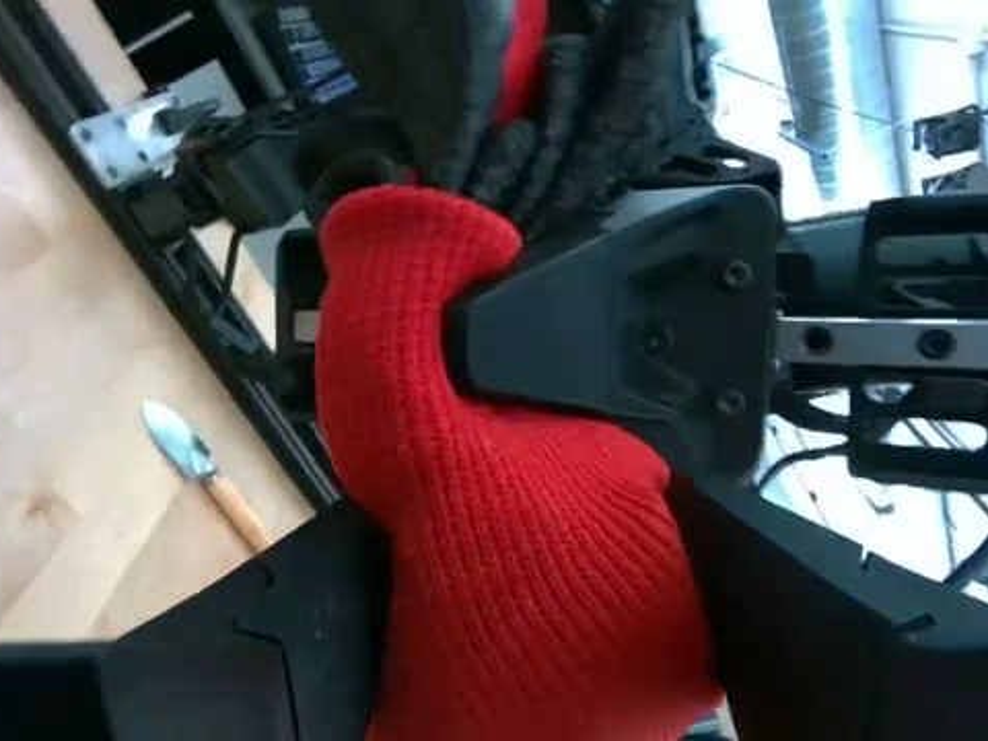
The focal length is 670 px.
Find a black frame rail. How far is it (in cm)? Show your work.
Location: (31, 54)
Edge pixels: (133, 257), (188, 217)
Apparent size = sqrt((188 - 133)**2 + (257 - 217)**2) = 68 px
True size ~ 5.7 cm
Depth = focal length * true size / apparent size = 670 * 5.7 / 68 = 56.2 cm
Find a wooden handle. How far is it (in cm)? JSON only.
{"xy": [219, 484], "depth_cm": 55.3}
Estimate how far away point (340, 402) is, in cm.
9.0
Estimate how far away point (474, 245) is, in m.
0.095
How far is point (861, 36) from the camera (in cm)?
342.4
